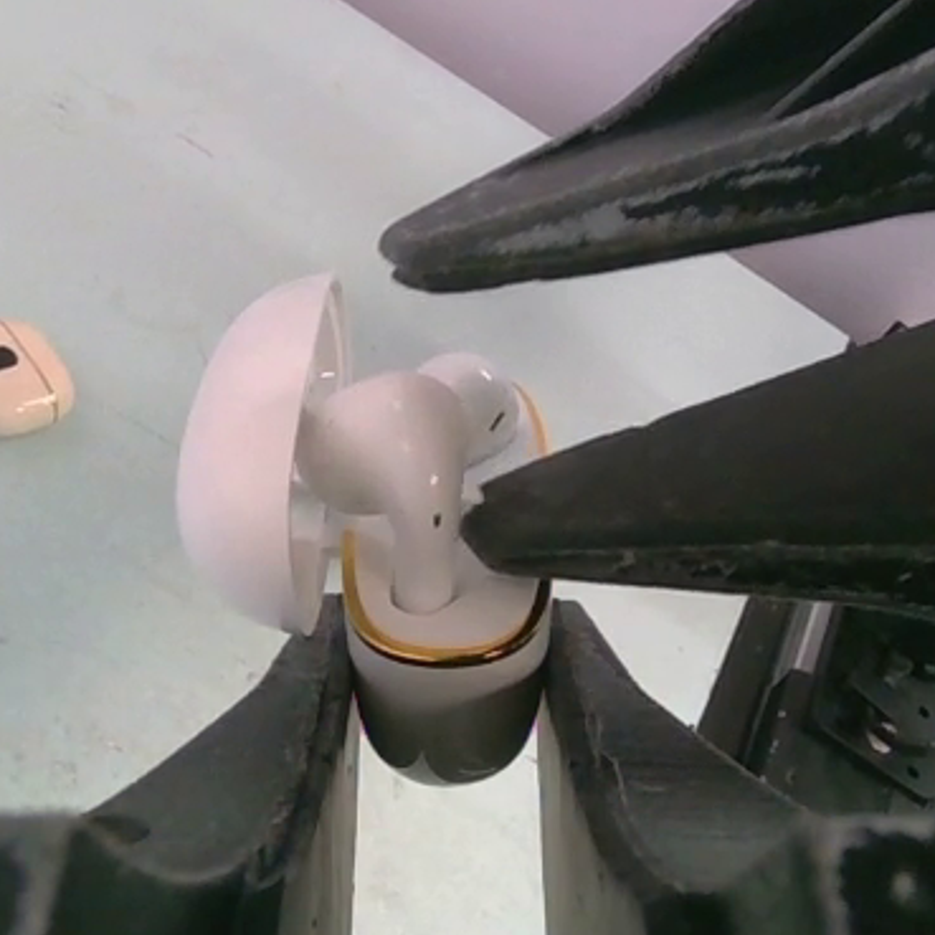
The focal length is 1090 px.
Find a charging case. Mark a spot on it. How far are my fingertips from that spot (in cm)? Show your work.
Where the fingertips would meet: at (461, 616), depth ≈ 14.9 cm
Charging case: at (444, 667), depth ≈ 10.7 cm
Ahead = object depth − fingertip depth = 10.7 − 14.9 = -4.2 cm
Right of the fingertips ≈ -0.1 cm
Down from the fingertips ≈ 0.0 cm
Distance = √(ahead² + right² + down²) = √((-4.2)² + (-0.1)² + 0.0²) = 4.2 cm
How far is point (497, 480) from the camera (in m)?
0.116
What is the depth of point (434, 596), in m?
0.110
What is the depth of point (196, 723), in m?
0.393
